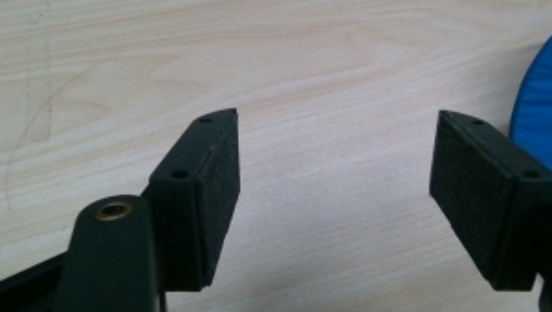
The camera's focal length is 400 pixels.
### depth of the surface at (114,226)
(in millimetres) Leave out the unit.
70

### What is the Euclidean distance between the surface at (165,15) and the surface at (422,307), in millimetres? Leave out the unit.
173

### What is the distance between the camera and the surface at (369,213), in millimetres? Leave out the unit.
146

### depth of the surface at (39,160)
(in millimetres) Leave out the unit.
164

